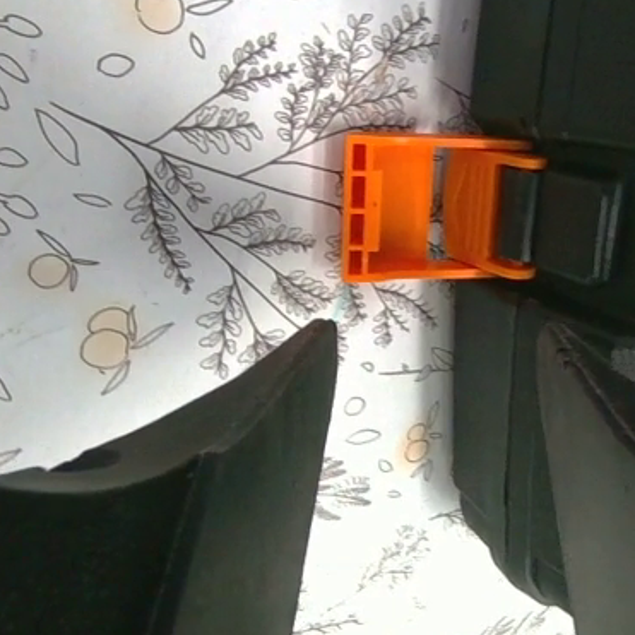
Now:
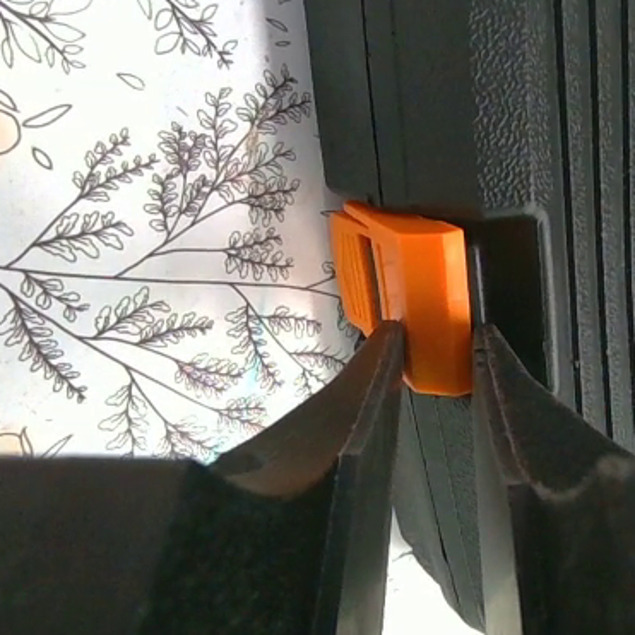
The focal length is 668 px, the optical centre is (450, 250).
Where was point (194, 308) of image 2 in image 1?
[301, 224]
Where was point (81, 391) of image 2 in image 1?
[188, 282]
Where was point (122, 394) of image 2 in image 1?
[223, 294]
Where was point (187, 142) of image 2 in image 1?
[324, 59]
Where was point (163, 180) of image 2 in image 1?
[297, 91]
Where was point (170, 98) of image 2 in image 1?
[318, 12]
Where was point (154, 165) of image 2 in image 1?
[292, 74]
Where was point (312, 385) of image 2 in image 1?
[390, 326]
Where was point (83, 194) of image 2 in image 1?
[225, 88]
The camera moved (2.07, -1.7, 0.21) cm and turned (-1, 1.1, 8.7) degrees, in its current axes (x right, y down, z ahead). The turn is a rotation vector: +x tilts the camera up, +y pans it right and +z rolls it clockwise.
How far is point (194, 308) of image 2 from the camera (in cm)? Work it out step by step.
Match in image 1: (301, 224)
Lens distortion: small
Corrected for the turn = (301, 224) rotated by (1, -1.1, -8.7) degrees = (284, 236)
Disparity in x = 284 - 194 = 90 px
Pixels from centre = 284 - 450 = -166 px
Depth = (focal length · move right - pixels from centre · move ahead) / disparity = (668 · 2.07 - (-166) · 0.21) / 90 = (1382.76 - (-34.86)) / 90 = 1417.62 / 90 = 15.8 cm
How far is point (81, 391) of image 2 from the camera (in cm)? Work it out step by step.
Match in image 1: (188, 282)
Lens distortion: small
Corrected for the turn = (188, 282) rotated by (1, -1.1, -8.7) degrees = (181, 311)
Disparity in x = 181 - 81 = 100 px
Pixels from centre = 181 - 450 = -269 px
Depth = (focal length · move right - pixels from centre · move ahead) / disparity = (668 · 2.07 - (-269) · 0.21) / 100 = (1382.76 - (-56.49)) / 100 = 1439.25 / 100 = 14.4 cm
